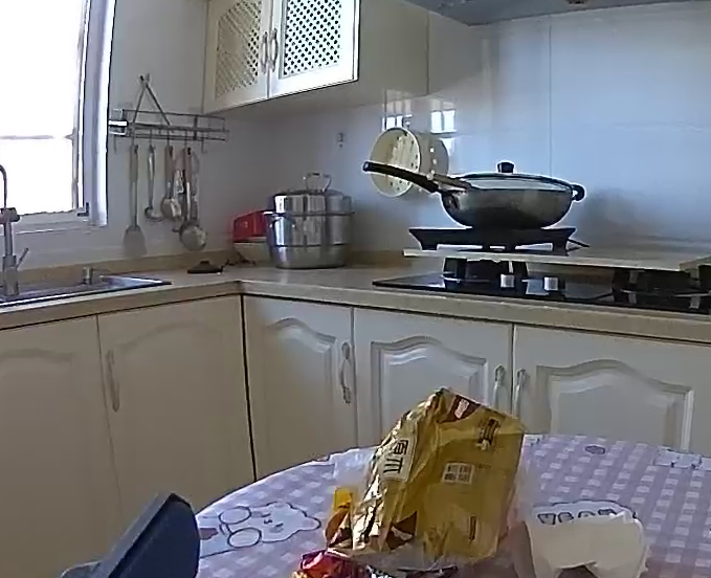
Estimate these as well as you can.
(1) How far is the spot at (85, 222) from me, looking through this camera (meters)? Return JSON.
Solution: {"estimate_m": 1.96}
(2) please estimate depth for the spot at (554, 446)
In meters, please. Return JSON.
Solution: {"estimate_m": 0.66}
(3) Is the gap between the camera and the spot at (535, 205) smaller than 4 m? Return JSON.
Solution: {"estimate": true}
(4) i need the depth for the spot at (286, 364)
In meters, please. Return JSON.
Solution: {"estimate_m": 1.63}
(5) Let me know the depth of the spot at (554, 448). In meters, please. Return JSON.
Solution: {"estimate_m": 0.66}
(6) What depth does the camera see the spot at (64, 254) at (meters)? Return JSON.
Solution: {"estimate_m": 1.91}
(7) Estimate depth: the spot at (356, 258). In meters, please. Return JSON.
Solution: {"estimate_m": 2.16}
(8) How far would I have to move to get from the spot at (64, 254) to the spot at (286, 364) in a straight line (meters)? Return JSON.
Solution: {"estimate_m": 0.86}
